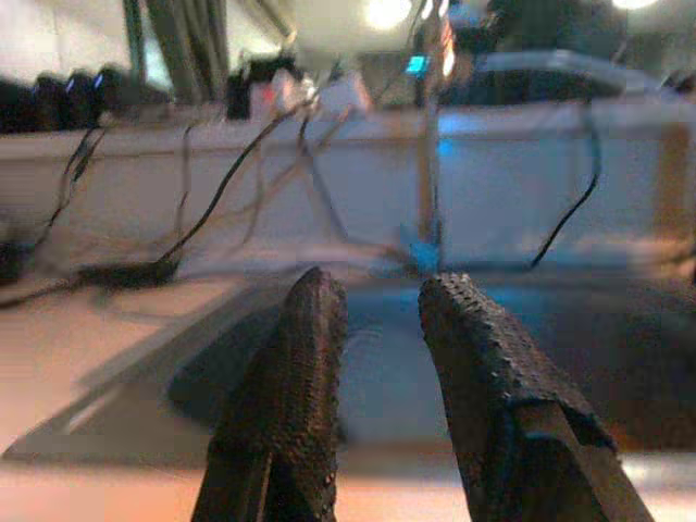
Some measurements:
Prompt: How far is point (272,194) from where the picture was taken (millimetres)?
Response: 634

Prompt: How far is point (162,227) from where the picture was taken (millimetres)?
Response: 659

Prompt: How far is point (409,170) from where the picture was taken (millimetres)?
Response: 603

